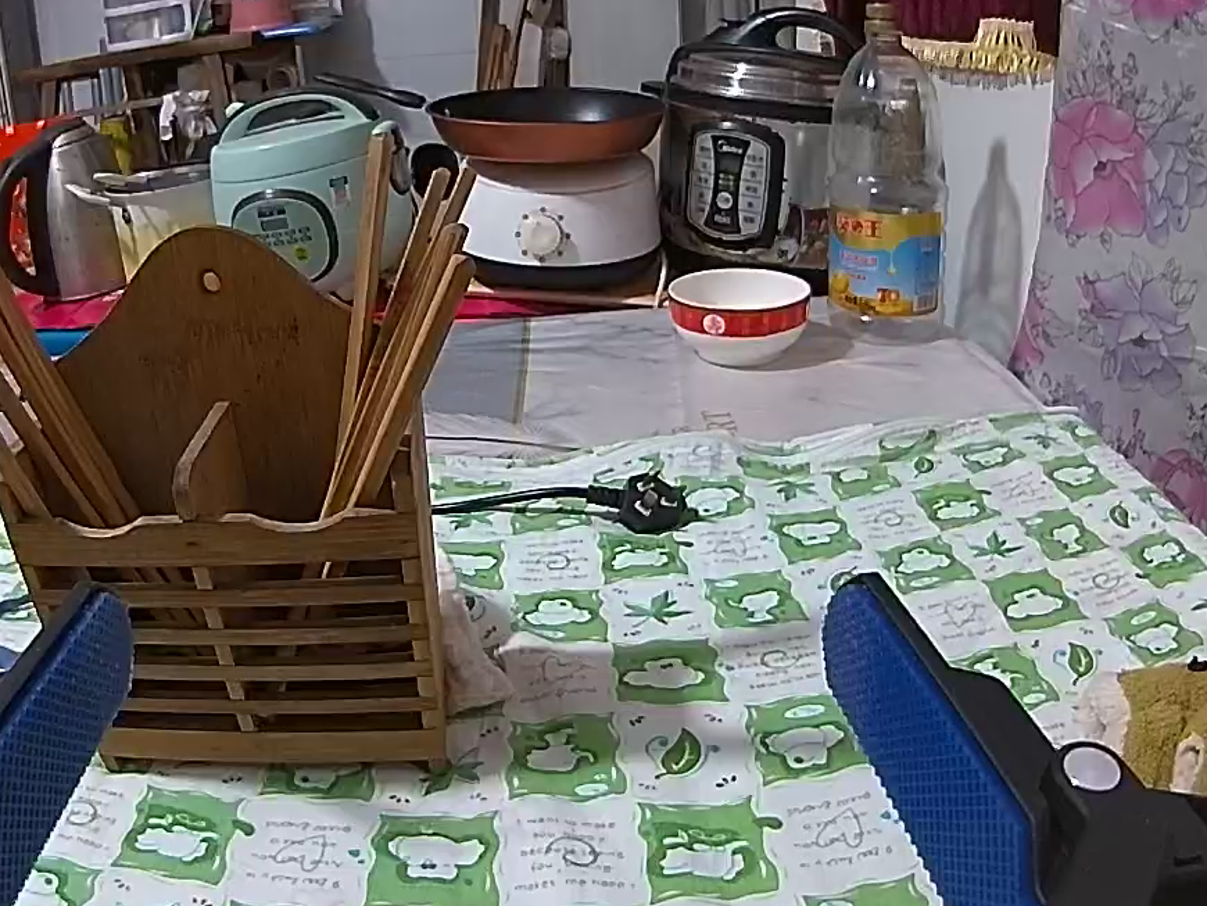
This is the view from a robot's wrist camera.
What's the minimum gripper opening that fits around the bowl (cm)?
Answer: About 11.0 centimetres across.
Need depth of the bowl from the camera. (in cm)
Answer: That's 64.3 centimetres.
